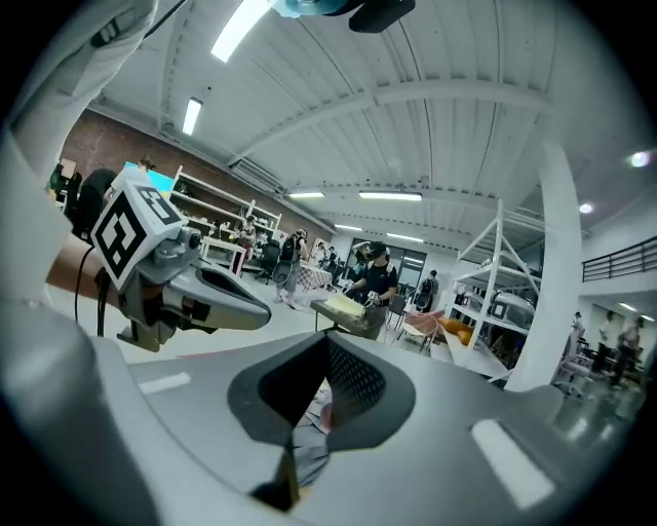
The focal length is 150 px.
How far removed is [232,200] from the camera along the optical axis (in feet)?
12.30

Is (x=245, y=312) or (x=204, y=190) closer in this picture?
(x=245, y=312)

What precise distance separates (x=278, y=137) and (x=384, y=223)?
12.700ft

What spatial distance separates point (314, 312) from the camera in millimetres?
2997

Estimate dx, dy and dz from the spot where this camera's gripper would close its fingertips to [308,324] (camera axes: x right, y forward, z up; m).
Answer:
(-0.324, 2.305, -1.040)

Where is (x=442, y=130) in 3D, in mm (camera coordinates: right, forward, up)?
(1344, 1277, 1486)

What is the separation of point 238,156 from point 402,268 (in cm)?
572.8

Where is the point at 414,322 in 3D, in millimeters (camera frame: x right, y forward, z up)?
(1648, 2659, -1254)

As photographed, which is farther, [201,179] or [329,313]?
[201,179]

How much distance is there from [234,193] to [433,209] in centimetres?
518.7

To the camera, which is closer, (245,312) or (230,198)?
(245,312)

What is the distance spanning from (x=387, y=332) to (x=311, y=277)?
2.06 metres

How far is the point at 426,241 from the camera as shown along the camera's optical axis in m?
4.44

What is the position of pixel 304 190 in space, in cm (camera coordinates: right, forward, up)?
(-69.7, 423.1, 190.6)

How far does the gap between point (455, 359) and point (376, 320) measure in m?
0.88

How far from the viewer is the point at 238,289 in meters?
0.18

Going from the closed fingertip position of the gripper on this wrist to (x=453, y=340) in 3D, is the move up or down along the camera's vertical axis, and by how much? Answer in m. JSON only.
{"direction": "down", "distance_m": 0.988}

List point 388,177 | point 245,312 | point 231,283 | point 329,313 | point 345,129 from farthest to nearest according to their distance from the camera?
point 388,177 > point 345,129 > point 329,313 > point 231,283 > point 245,312

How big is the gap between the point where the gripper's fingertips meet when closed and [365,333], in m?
1.31

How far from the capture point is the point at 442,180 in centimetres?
208.0

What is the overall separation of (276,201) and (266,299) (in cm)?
348.3

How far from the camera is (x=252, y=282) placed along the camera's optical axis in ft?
11.43

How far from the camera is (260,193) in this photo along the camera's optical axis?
446.7 cm

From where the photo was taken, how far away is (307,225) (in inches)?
237.86

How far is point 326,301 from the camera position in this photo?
161.7 cm

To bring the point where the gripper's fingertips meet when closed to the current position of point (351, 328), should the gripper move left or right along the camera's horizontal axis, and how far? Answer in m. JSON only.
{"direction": "right", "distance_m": 0.196}

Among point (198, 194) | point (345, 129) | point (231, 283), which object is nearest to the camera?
point (231, 283)
